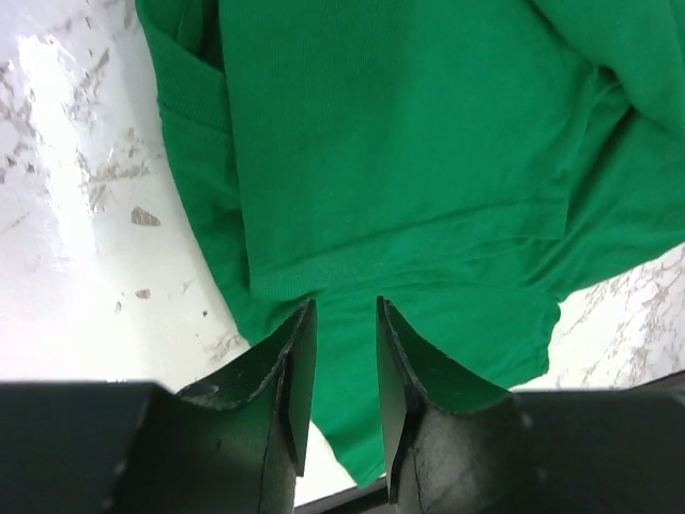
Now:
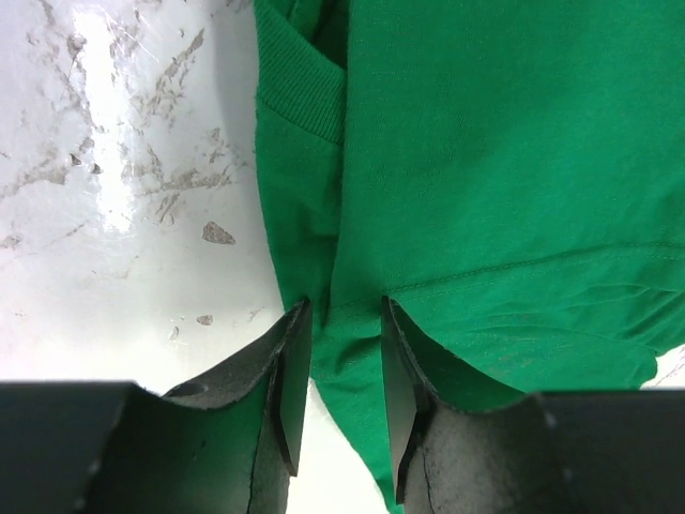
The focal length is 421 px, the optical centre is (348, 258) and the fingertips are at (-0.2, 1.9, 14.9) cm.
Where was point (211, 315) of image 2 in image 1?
[148, 289]
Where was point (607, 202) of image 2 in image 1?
[477, 170]
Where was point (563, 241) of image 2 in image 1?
[447, 203]
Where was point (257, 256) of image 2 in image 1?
[181, 234]
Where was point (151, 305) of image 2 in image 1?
[93, 284]
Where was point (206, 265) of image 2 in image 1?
[137, 245]
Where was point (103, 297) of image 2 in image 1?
[50, 278]
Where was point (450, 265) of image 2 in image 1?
[350, 230]
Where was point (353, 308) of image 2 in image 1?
[272, 275]
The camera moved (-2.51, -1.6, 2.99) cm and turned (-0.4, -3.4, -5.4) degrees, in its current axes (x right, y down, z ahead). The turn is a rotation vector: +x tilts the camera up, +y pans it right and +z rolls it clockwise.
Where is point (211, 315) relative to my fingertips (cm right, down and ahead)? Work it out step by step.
Same point in image 1: (148, 289)
Lens distortion: small
Corrected for the turn = (148, 289) rotated by (0.4, 3.4, 5.4) degrees = (176, 268)
Shift in y = 268 - 315 = -47 px
Pixels from centre = 268 - 258 = 10 px
Depth = (focal length * move down - pixels from centre * move ahead) / shift = (421 * (-1.6) - 10 * 2.99) / (-47) = (-673.6 - 29.9) / (-47) = -703.5 / (-47) = 15.0 cm
Right of the camera = (x - centre x) * depth / focal length = (211 - 348) * 15.0 / 421 = -4.9 cm
Down from the camera = (y - centre y) * depth / focal length = (315 - 258) * 15.0 / 421 = 2.0 cm
Offset = (right, down, depth) - fingertips = (-4.9, 2.0, 15.0) - (-0.2, 1.9, 14.9) = (-4.7, 0.1, 0.1) cm
Between the fingers? maybe
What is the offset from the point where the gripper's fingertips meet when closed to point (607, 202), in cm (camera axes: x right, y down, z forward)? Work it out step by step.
Same point in image 1: (477, 170)
Lens distortion: small
Corrected for the turn = (477, 170) rotated by (0.4, 3.4, 5.4) degrees = (513, 179)
Shift in x = 513 - 607 = -94 px
Pixels from centre = 513 - 348 = 165 px
Depth = (focal length * move right - pixels from centre * move ahead) / shift = (421 * (-2.51) - 165 * 2.99) / (-94) = (-1056.71 - 493.35) / (-94) = -1550.06 / (-94) = 16.5 cm
Right of the camera = (x - centre x) * depth / focal length = (607 - 348) * 16.5 / 421 = 10.2 cm
Down from the camera = (y - centre y) * depth / focal length = (202 - 258) * 16.5 / 421 = -2.2 cm
Offset = (right, down, depth) - fingertips = (10.2, -2.2, 16.5) - (-0.2, 1.9, 14.9) = (10.4, -4.1, 1.6) cm
Between the fingers? no
